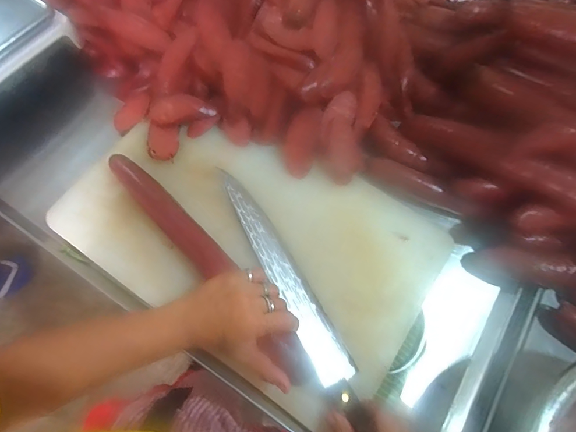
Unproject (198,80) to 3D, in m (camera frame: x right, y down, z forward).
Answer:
(-0.129, -0.189, 0.493)

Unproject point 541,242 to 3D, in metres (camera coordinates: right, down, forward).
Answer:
(0.292, 0.033, 0.452)

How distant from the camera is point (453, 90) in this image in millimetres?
561

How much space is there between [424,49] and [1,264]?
1357 millimetres

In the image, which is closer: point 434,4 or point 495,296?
point 495,296

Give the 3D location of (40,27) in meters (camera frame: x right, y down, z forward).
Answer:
(-0.336, -0.255, 0.450)

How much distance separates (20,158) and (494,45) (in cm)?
73.3

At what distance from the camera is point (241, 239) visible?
1.398 feet

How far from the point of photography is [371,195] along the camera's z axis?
495 millimetres

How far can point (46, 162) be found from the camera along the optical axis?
567 mm

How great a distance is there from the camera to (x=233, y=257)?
410 mm

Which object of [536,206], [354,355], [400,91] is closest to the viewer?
[354,355]

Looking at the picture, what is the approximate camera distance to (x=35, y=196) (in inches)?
22.60

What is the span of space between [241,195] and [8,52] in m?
0.354

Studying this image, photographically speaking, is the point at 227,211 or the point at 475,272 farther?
the point at 475,272

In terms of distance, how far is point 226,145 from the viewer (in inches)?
19.25

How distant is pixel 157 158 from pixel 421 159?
354 millimetres

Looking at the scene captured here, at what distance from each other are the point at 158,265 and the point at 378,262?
267 millimetres

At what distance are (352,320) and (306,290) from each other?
0.062 metres

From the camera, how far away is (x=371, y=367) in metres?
0.393

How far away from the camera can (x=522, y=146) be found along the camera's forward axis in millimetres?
437

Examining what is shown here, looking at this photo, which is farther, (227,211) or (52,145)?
(52,145)

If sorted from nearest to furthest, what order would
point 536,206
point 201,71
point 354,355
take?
1. point 354,355
2. point 536,206
3. point 201,71
